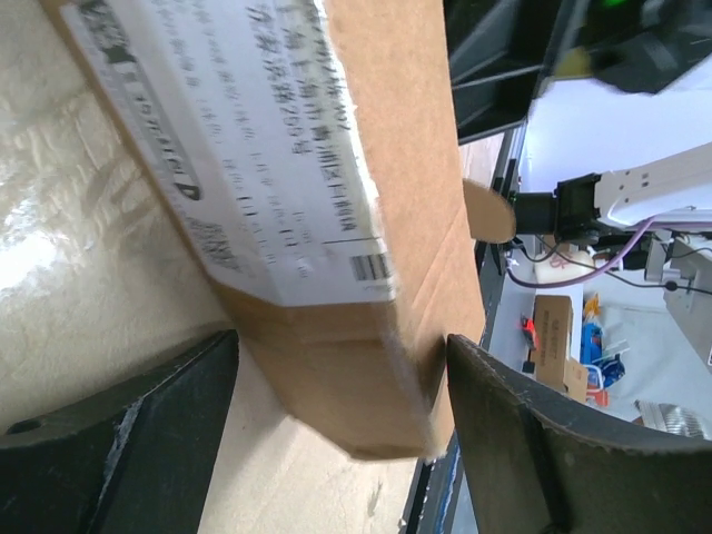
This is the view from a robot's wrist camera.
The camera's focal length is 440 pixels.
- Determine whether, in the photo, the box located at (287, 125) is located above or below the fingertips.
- above
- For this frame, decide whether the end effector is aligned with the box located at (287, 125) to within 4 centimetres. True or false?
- false
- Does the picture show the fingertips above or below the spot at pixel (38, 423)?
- above
